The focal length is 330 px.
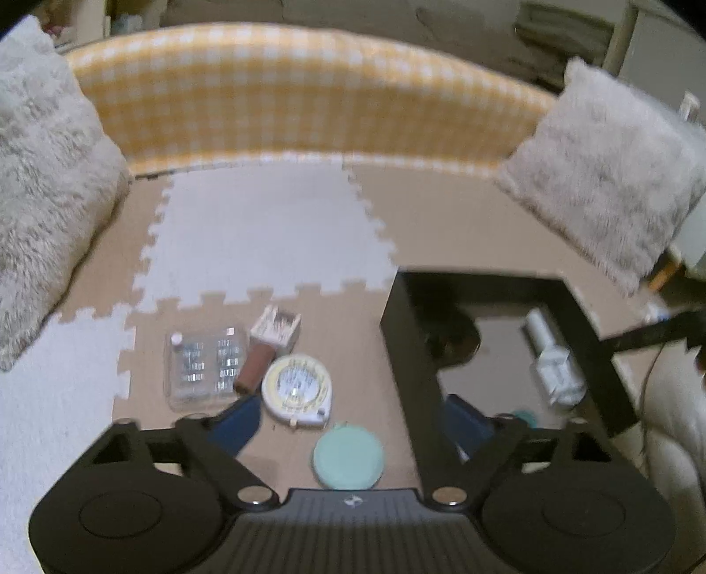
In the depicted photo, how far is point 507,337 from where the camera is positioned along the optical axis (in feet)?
1.049

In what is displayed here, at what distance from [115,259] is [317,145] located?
0.357m

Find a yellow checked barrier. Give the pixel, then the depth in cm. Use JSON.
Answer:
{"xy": [309, 97], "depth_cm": 39.3}

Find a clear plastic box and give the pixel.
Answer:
(205, 369)

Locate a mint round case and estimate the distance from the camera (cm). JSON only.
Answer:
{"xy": [349, 457], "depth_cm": 20.6}

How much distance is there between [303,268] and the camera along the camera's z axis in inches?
13.32

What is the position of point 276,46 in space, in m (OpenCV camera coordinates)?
(-0.100, -0.367, 0.313)

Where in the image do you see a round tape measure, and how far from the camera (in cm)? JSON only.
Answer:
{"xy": [297, 391], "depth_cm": 23.2}

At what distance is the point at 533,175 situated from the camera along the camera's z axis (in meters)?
0.506

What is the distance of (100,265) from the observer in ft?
0.960

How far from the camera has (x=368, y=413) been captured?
0.817 feet

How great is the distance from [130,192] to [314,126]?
30.3 cm

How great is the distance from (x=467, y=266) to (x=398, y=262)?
0.309 feet

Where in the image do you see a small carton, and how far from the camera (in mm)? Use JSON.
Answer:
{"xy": [278, 327], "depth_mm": 256}

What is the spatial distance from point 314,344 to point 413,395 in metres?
0.097

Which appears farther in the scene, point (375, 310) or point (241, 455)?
point (375, 310)

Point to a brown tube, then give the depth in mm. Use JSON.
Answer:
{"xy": [256, 364], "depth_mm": 229}

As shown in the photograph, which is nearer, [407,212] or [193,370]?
[193,370]

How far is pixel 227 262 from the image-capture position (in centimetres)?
32.6

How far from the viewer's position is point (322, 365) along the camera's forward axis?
10.61 inches

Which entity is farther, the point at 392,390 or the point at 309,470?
the point at 392,390

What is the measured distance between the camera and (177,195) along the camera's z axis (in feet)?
1.294

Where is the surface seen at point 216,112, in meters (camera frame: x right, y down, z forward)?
(-0.198, -0.306, 0.379)
